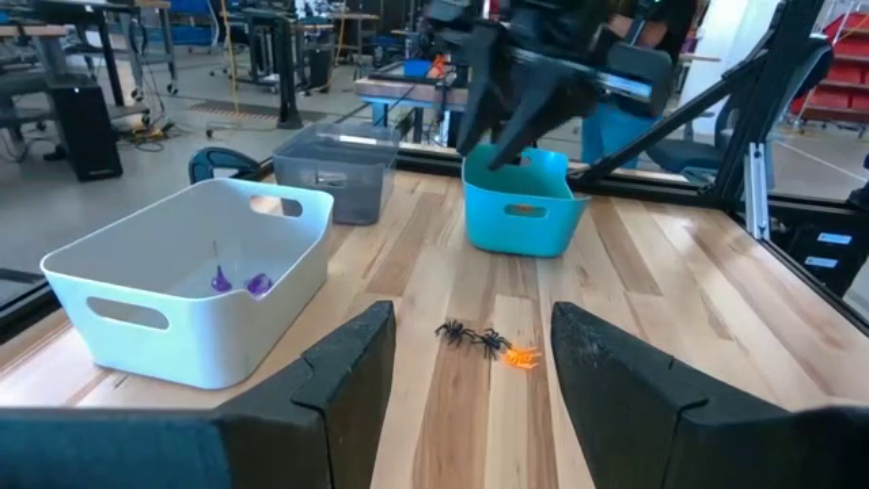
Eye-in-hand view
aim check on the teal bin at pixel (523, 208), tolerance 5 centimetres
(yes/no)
no
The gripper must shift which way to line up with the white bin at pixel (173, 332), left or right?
left
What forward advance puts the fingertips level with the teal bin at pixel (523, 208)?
38.0 centimetres
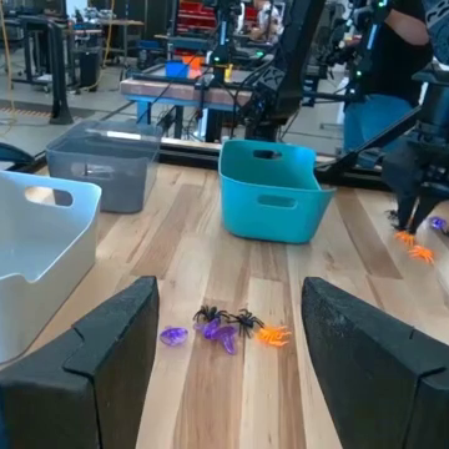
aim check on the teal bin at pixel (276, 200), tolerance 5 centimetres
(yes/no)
no
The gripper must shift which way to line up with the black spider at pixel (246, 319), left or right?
right
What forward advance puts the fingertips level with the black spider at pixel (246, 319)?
22.5 centimetres
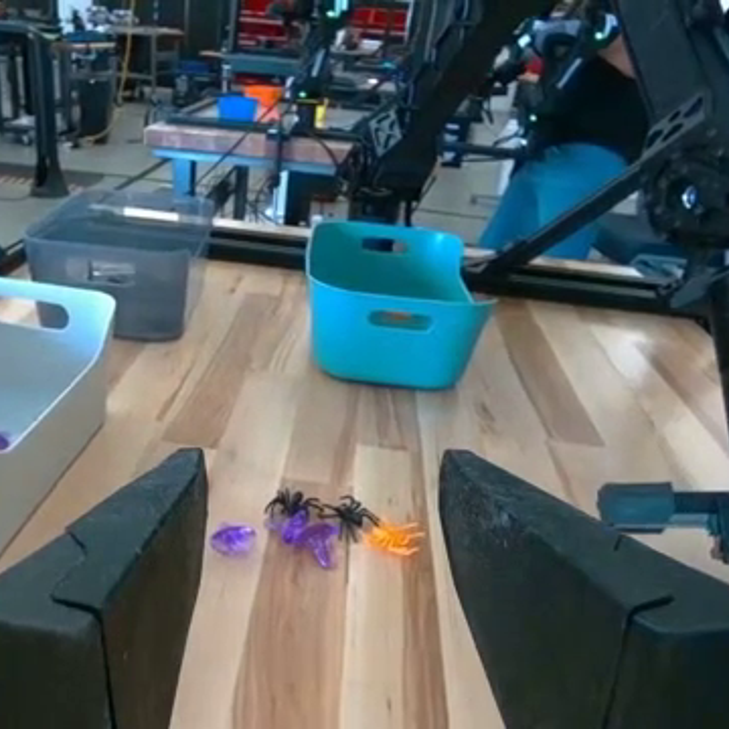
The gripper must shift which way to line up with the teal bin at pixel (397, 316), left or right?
right
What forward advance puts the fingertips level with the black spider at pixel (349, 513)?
22.6 centimetres
